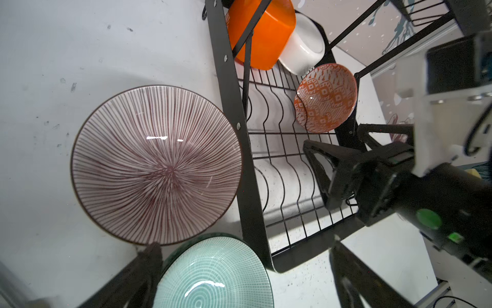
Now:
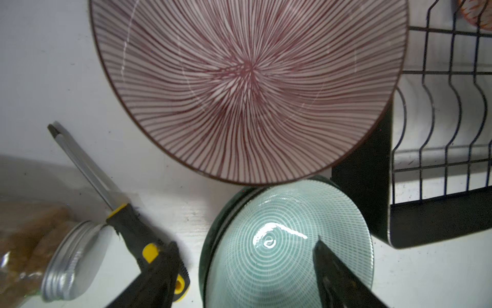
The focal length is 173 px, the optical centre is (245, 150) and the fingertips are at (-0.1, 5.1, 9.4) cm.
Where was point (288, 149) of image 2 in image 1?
[194, 219]
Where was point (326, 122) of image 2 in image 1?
[217, 198]
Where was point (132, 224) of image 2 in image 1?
out of view
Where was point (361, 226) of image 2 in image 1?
[259, 264]
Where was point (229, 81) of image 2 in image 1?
[157, 179]
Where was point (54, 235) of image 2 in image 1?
out of view
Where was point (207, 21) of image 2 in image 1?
[141, 147]
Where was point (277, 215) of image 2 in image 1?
[202, 274]
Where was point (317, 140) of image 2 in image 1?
[210, 210]
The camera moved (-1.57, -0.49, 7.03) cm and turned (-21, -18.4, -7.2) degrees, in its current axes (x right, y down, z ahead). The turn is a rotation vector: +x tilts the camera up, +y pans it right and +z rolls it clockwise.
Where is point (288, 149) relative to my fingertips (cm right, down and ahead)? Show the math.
Same point in image 1: (194, 219)
Lens distortion: small
Corrected for the turn = (194, 219) rotated by (21, 18.4, 7.2) degrees = (249, 148)
Parallax in x = 249 - 288 = -39 px
Pixels from centre = 249 - 245 = 4 px
Depth = (focal length * move right - pixels from centre * move ahead) / parallax = (173 * (-1.57) - 4 * 7.03) / (-39) = (-271.61 - 28.12) / (-39) = -299.73 / (-39) = 7.7 cm
Right of the camera = (x - centre x) * depth / focal length = (288 - 245) * 7.7 / 173 = 1.9 cm
Down from the camera = (y - centre y) * depth / focal length = (149 - 150) * 7.7 / 173 = 0.0 cm
Offset = (right, down, depth) - fingertips = (1.9, 0.0, 7.7) - (-0.1, 5.1, 9.4) = (2.0, -5.1, -1.7) cm
Is that point where the fingertips would close? no
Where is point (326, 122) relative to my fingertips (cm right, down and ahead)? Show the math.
Same point in image 1: (217, 198)
Lens distortion: small
Corrected for the turn = (217, 198) rotated by (21, 18.4, 7.2) degrees = (272, 133)
Parallax in x = 272 - 326 = -54 px
Pixels from centre = 272 - 245 = 27 px
Depth = (focal length * move right - pixels from centre * move ahead) / parallax = (173 * (-1.57) - 27 * 7.03) / (-54) = (-271.61 - 189.81) / (-54) = -461.42 / (-54) = 8.5 cm
Right of the camera = (x - centre x) * depth / focal length = (326 - 245) * 8.5 / 173 = 4.0 cm
Down from the camera = (y - centre y) * depth / focal length = (122 - 150) * 8.5 / 173 = -1.4 cm
Offset = (right, down, depth) - fingertips = (4.0, -1.4, 8.5) - (-0.1, 5.1, 9.4) = (4.1, -6.5, -0.9) cm
Is that point where the fingertips would close? no
